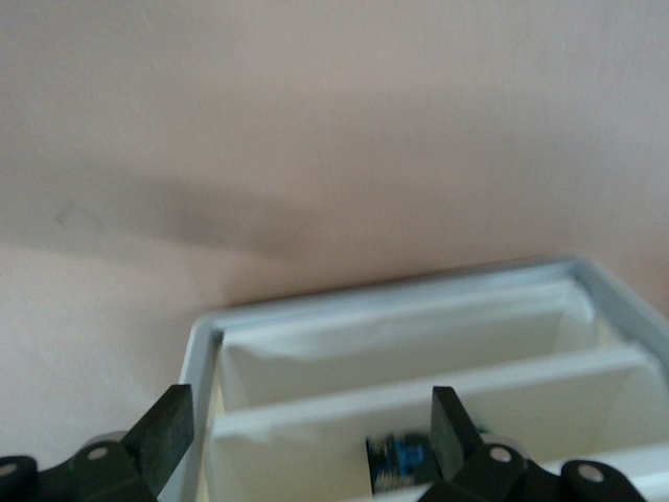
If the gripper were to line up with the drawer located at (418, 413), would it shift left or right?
Right
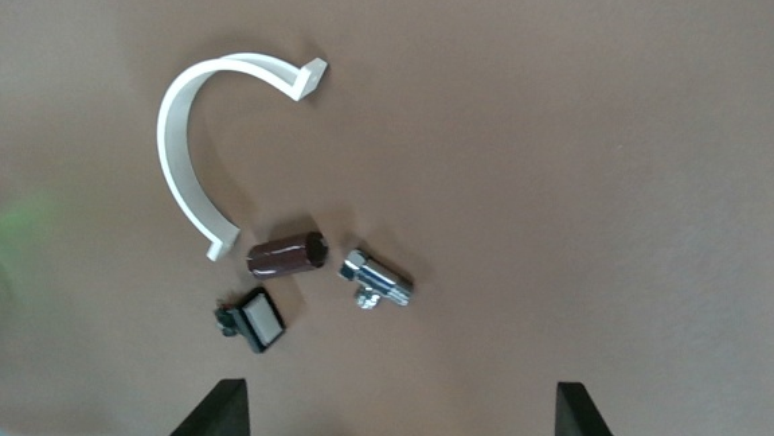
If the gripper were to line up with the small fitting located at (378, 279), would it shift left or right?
Left
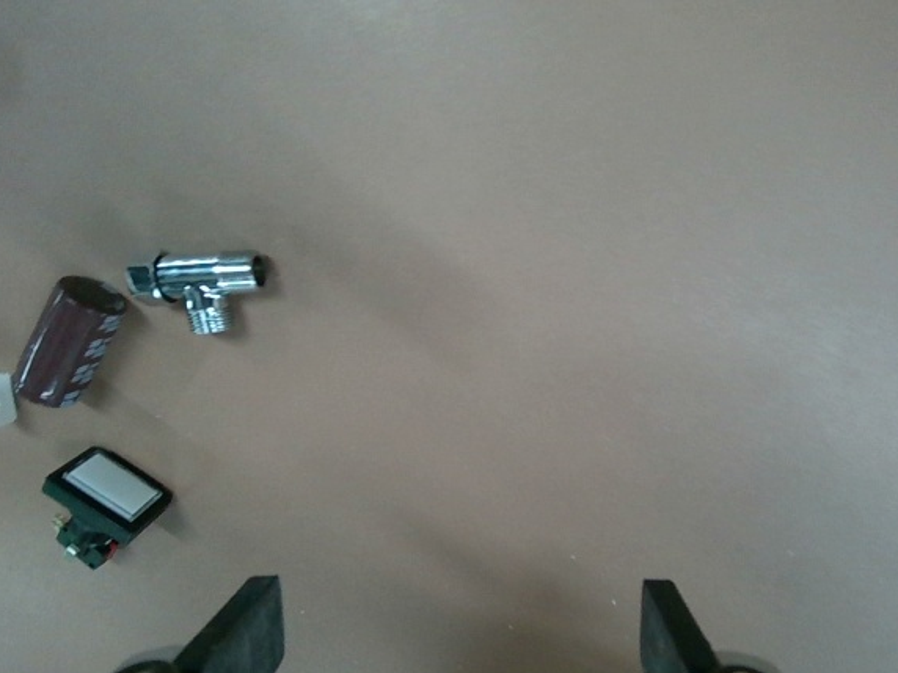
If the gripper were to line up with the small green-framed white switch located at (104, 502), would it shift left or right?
Left
